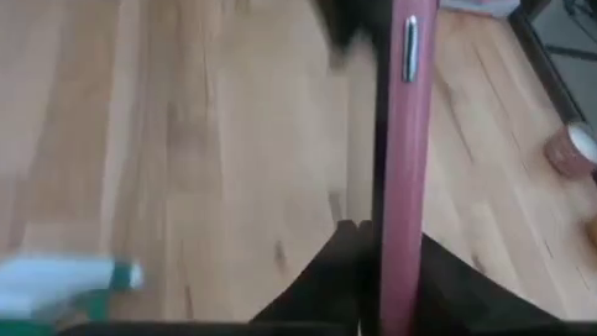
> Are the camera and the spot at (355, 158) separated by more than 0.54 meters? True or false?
False.
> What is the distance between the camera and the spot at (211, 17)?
Approximately 0.425 meters.
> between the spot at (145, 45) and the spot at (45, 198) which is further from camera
The spot at (145, 45).
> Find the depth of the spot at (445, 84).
Approximately 0.480 meters.
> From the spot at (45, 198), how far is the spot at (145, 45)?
Approximately 0.166 meters.
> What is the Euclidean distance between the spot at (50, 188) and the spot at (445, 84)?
Approximately 0.417 meters.
